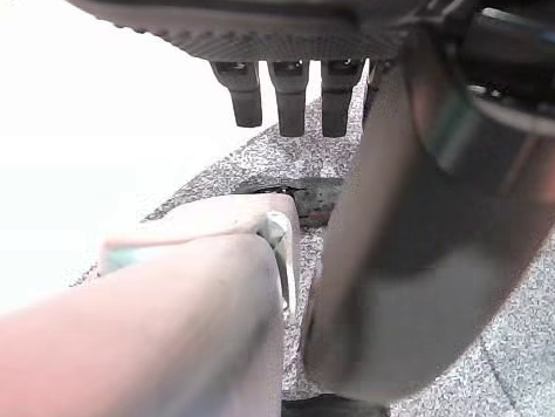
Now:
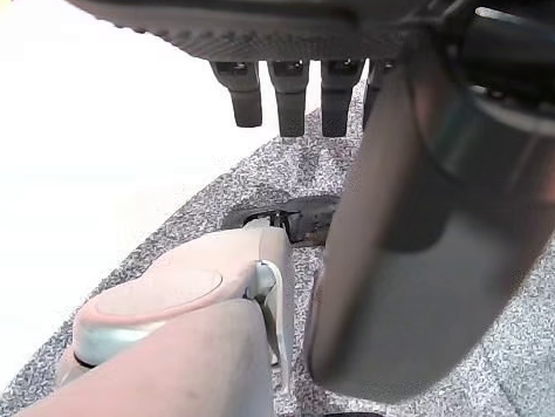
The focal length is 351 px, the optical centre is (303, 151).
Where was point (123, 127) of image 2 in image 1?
[139, 101]
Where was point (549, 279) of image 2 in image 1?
[549, 272]
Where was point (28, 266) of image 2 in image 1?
[38, 230]
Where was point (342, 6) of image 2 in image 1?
on the gripper
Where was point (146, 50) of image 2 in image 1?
hidden
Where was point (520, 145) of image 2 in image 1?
on the gripper
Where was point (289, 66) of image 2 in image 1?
on the gripper
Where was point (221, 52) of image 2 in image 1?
on the gripper
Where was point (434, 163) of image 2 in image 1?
on the gripper
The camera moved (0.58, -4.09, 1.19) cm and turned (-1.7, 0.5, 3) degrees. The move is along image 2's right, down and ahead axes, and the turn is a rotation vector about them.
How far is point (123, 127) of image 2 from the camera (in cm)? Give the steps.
Same point in image 1: (139, 101)
Lens distortion: small
With the camera's turn undone = (139, 101) rotated by (1.7, -0.5, -3) degrees = (132, 99)
Shift in y = 99 - 127 = -28 px
Pixels from centre = 99 - 151 = -52 px
Depth = (focal length × move down - pixels from centre × move ahead) / shift = (351 × (-4.09) - (-52) × 1.19) / (-28) = (-1435.59 - (-61.88)) / (-28) = -1373.71 / (-28) = 49.1 cm
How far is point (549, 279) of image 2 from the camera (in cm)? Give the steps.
Same point in image 1: (549, 272)
Lens distortion: small
With the camera's turn undone = (549, 272) rotated by (1.7, -0.5, -3) degrees = (548, 247)
Shift in y = 247 - 279 = -32 px
Pixels from centre = 247 - 151 = 96 px
Depth = (focal length × move down - pixels from centre × move ahead) / shift = (351 × (-4.09) - 96 × 1.19) / (-32) = (-1435.59 - 114.24) / (-32) = -1549.83 / (-32) = 48.4 cm
